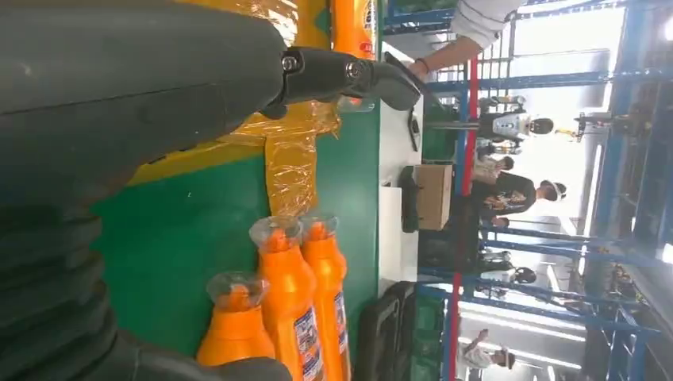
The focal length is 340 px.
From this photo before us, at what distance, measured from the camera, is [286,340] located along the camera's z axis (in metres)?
0.389

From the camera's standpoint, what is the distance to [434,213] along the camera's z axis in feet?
3.374

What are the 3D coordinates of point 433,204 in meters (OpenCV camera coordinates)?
(0.279, 0.038, 1.029)

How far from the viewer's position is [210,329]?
33.0 cm

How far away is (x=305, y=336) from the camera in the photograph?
0.412 meters

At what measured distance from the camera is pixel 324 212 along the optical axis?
56.1 centimetres

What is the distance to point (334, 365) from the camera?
0.479 m

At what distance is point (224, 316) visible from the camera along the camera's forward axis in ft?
1.055

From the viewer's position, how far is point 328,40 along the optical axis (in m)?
0.534

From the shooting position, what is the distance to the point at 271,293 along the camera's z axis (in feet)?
1.263

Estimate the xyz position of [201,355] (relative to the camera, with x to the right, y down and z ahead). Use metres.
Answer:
(-0.137, 0.159, 0.327)
